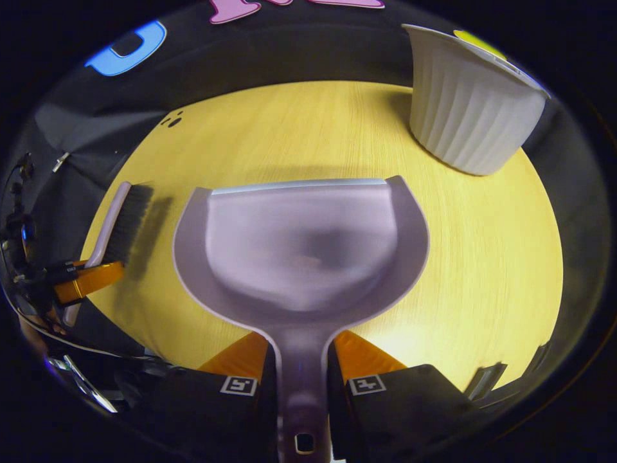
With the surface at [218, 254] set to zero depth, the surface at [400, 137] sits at 11.1 cm.
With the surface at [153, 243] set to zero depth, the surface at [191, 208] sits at -11.2 cm.
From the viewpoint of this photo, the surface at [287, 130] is 30.6 cm away.
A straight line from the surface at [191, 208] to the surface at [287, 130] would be 23.7 cm long.
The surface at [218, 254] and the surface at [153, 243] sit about 21.0 cm from each other.
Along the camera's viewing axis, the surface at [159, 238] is 26.6 cm out.
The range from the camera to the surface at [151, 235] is 27.3 cm.
